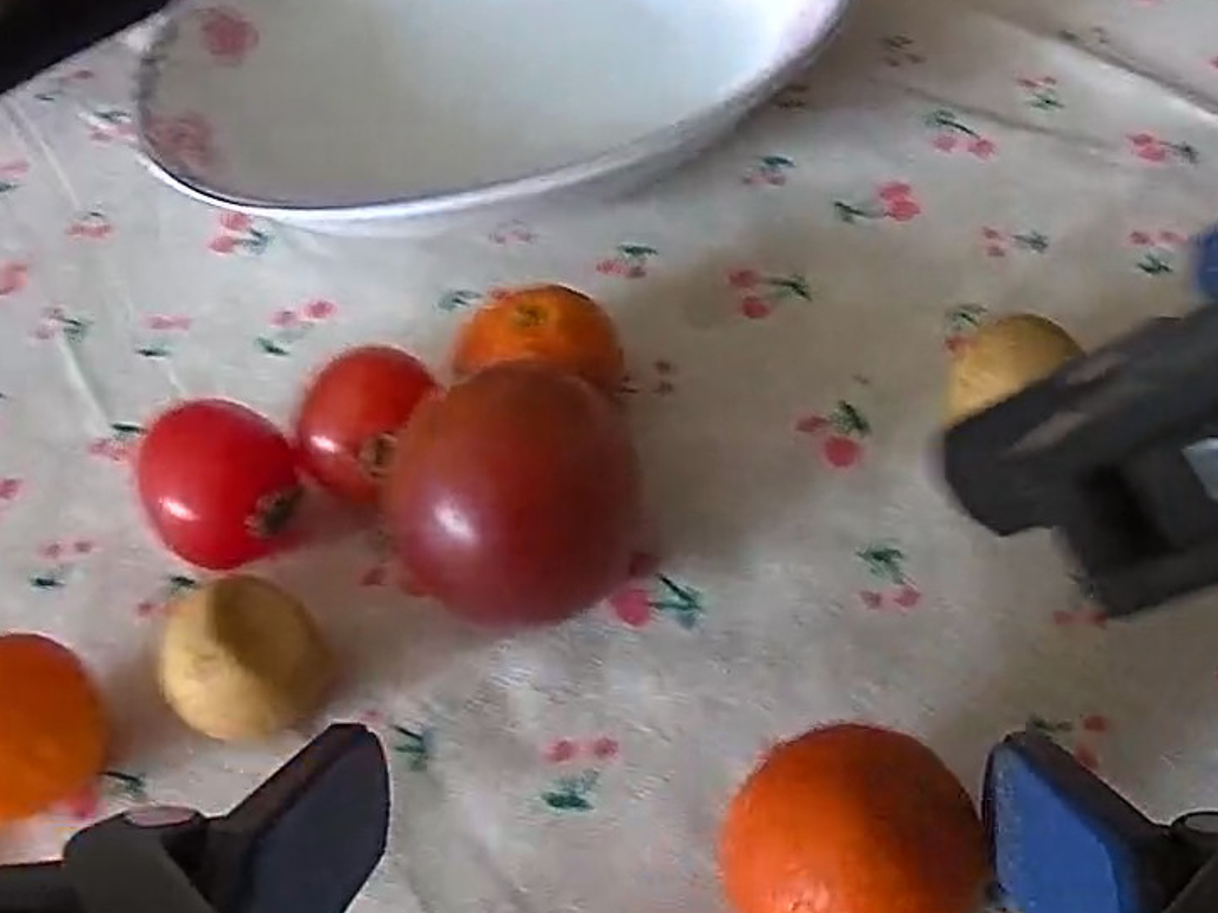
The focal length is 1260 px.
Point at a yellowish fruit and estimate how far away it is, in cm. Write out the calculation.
Pixel: (248, 662)
Endpoints: (216, 580), (268, 736)
Apparent span = √((268 - 216)² + (736 - 580)²) = 164 px
Actual span ≈ 2.6 cm
Depth = focal length × actual span / apparent span = 1260 × 2.6 / 164 = 20.0 cm
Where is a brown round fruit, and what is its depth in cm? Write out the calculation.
Pixel: (510, 495)
Endpoints: (468, 378), (560, 619)
Apparent span = √((560 - 468)² + (619 - 378)²) = 258 px
Actual span ≈ 4.0 cm
Depth = focal length × actual span / apparent span = 1260 × 4.0 / 258 = 19.5 cm
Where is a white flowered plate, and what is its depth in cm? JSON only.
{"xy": [528, 22], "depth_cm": 32.6}
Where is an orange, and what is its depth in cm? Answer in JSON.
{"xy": [857, 868], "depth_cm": 13.7}
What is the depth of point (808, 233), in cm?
26.5
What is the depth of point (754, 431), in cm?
22.9
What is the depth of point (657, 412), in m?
0.237
